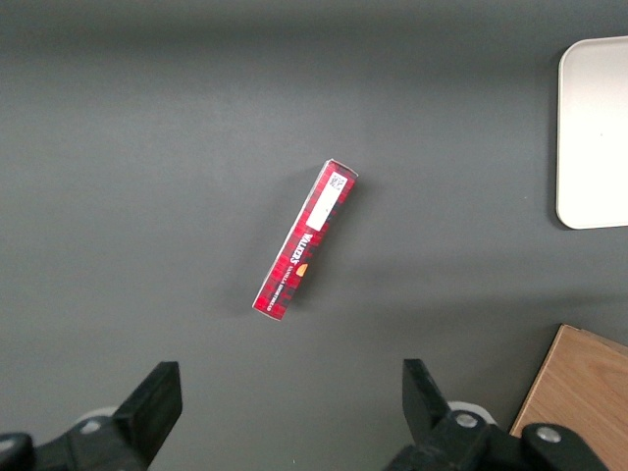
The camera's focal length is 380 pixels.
Prompt: What size is the red box along its longest edge? Give it in mm. A rough figure will do. Number only.
Response: 216

Prompt: Work out how far the red box is from the white tray. Give it in mm. A rough figure will do. Number only.
Response: 441

Prompt: Quick check: width of the red box? Give it in mm. A rough figure will do. Number only.
Response: 40

Prompt: Tell me the distance between the camera and the red box. Give it in mm. A rough figure will do. Number only.
Response: 483

